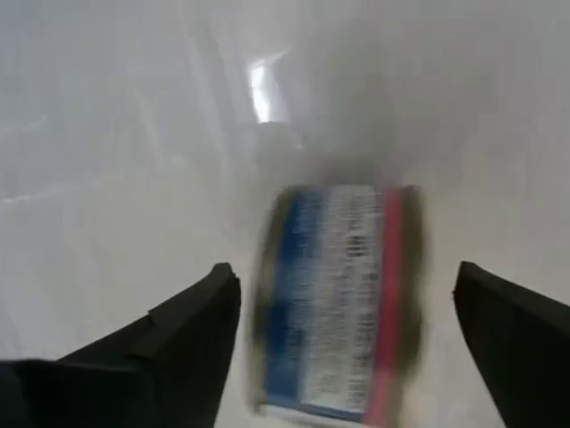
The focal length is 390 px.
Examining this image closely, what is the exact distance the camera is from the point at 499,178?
0.16 meters

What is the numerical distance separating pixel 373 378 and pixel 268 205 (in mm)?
92

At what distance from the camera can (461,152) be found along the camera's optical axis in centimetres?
15.5

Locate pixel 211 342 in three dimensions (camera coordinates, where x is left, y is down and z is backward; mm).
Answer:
(15, 28, -83)

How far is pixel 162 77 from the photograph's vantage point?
0.528 ft

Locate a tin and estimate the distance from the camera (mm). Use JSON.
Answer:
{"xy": [336, 303], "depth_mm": 104}

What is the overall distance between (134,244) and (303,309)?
0.362 ft

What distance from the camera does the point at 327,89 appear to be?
155mm

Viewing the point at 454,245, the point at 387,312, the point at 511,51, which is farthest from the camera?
the point at 454,245

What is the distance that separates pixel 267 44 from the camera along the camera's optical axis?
0.15 meters

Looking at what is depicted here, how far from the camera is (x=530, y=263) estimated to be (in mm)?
166

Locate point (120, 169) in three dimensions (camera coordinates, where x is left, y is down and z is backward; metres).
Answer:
(0.072, -0.020, -0.175)

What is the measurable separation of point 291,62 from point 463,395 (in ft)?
0.60

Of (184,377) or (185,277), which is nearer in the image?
(184,377)

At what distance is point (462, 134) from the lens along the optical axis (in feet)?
0.50

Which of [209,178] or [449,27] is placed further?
[209,178]

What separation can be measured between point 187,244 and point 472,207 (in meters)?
0.13

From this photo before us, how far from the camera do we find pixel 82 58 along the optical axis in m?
0.16
